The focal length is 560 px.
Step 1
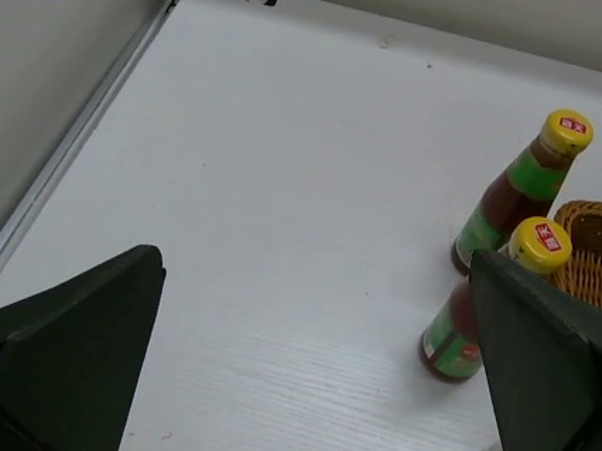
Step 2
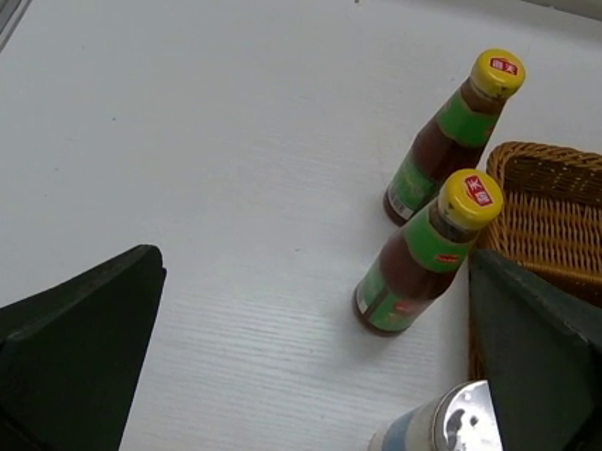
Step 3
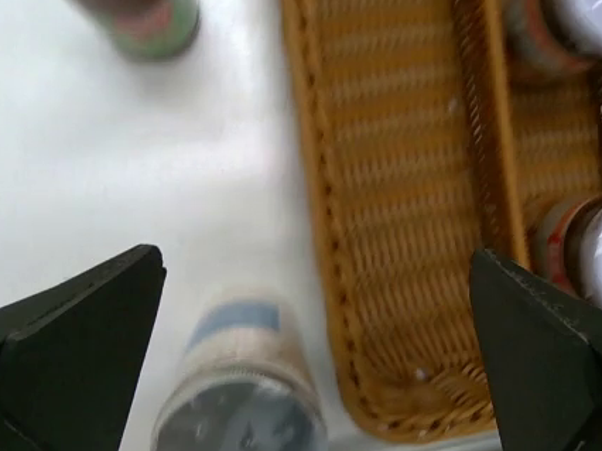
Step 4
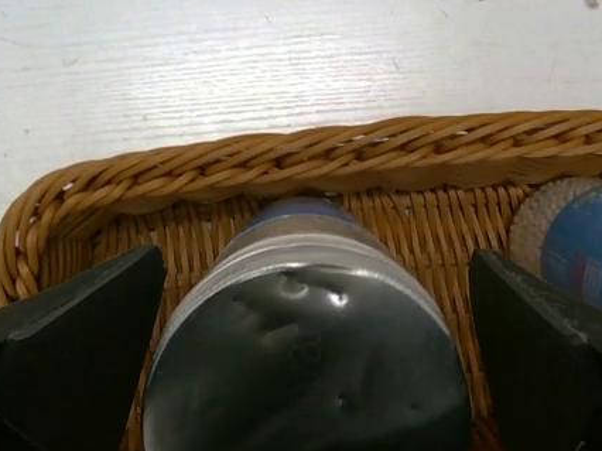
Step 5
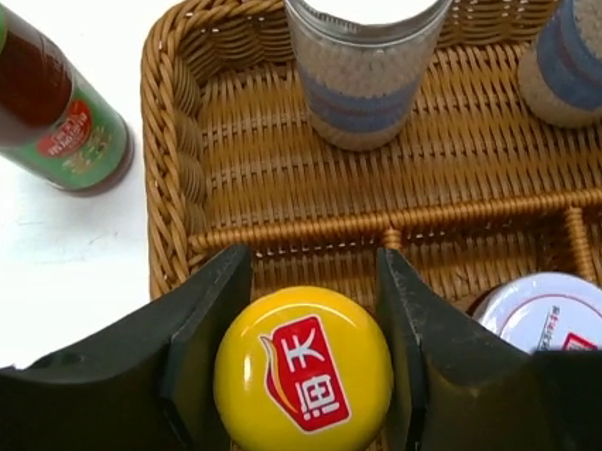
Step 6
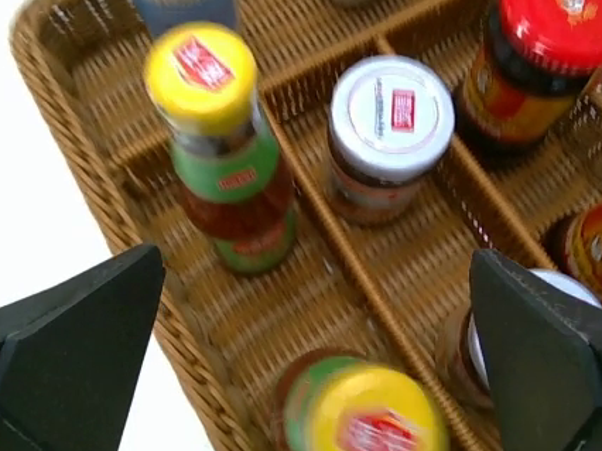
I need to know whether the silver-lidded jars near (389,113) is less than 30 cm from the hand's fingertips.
Yes.
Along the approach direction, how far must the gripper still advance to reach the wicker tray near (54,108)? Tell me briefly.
Around 15.0 cm forward.
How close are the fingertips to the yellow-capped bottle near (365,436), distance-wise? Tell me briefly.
Approximately 6.6 cm.
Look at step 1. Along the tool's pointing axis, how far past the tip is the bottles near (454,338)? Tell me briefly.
9.6 cm forward.
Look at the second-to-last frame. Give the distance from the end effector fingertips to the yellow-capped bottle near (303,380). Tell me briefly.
The gap is 5.4 cm.
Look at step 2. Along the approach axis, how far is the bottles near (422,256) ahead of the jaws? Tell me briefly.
About 10.6 cm, forward only.
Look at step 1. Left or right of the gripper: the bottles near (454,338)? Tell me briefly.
I'm going with right.
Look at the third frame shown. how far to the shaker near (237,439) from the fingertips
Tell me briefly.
roughly 6.9 cm
